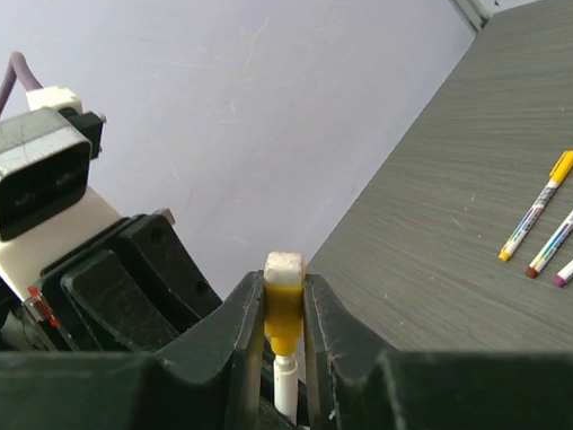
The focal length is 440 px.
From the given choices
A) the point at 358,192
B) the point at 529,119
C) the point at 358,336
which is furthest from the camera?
the point at 358,192

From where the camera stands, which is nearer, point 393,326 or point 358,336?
point 358,336

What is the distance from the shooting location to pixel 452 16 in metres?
0.84

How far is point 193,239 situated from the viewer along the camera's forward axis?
0.76 m

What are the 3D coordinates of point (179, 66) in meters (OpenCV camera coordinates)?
(-0.166, -0.232, 0.698)

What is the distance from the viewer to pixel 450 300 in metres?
0.49

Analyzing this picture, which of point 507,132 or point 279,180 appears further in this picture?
point 279,180

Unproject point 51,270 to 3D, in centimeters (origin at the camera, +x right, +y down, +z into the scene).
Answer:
(-9.9, 2.3, 18.6)

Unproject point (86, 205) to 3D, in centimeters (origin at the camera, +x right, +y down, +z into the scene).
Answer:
(-9.3, -0.4, 20.5)

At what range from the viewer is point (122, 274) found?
0.607 feet

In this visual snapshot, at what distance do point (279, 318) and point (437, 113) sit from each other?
2.260 feet

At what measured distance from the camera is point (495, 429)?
0.03 metres

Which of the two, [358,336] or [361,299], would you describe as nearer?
[358,336]

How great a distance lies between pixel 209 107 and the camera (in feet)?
2.38

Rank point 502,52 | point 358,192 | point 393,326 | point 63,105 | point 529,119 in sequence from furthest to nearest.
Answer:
point 358,192, point 502,52, point 529,119, point 393,326, point 63,105

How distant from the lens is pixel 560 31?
0.63 m

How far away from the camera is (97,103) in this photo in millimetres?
668

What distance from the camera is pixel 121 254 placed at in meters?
0.20

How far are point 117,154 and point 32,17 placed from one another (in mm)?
213

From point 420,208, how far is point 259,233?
29.4 centimetres

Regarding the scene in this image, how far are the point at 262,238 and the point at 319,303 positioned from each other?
27.20 inches

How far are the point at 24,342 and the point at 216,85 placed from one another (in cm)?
55.1

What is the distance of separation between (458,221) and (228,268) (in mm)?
408
